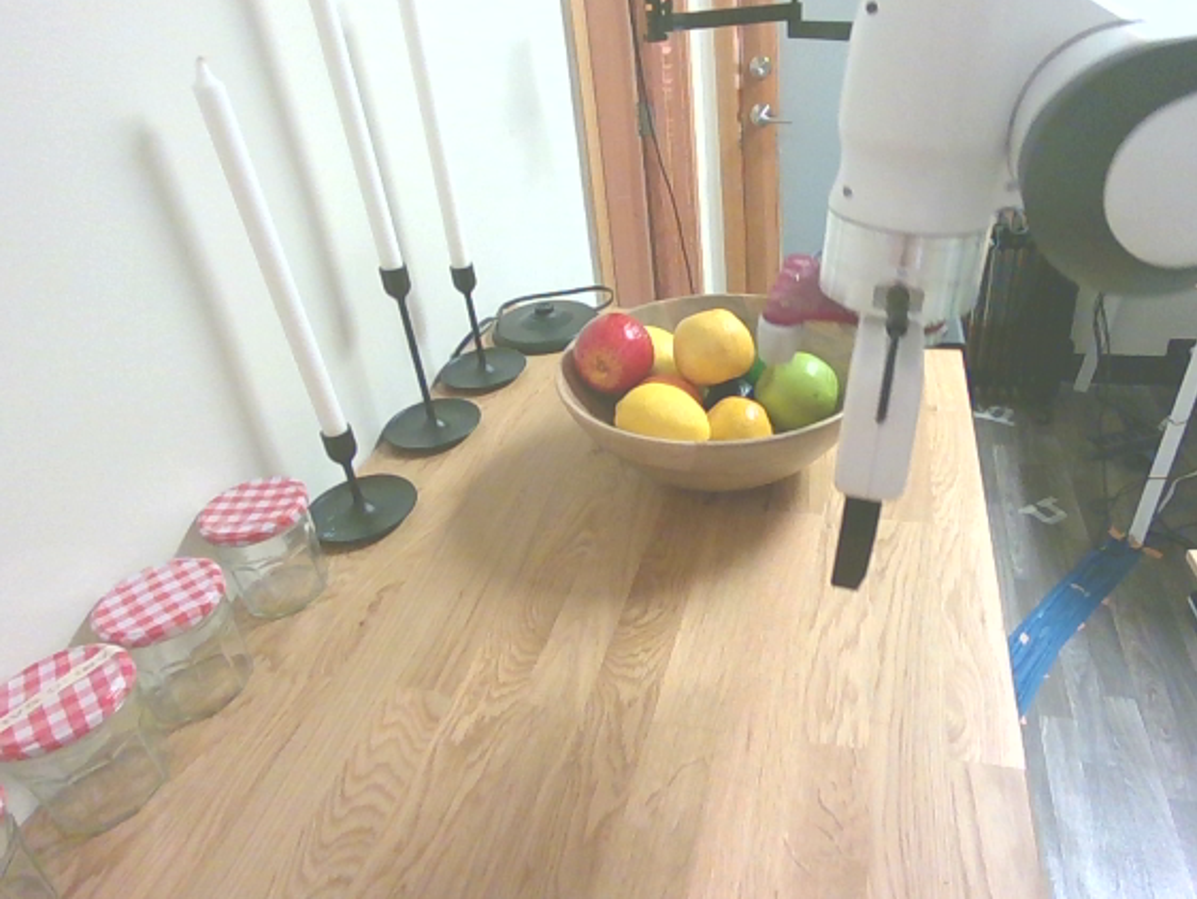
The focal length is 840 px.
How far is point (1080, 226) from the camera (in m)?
0.331
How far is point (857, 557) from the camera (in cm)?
50.5
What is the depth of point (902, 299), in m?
0.425
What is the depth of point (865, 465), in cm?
41.9
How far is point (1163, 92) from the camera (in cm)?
30.4
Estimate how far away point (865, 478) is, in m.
0.422
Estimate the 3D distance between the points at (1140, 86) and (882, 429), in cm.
17.9
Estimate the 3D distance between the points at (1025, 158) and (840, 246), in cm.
10.4
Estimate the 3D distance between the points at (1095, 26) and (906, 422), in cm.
20.2
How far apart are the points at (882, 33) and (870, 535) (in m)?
0.270
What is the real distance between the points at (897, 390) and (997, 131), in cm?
13.3
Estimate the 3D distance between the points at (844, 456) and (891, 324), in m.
0.070
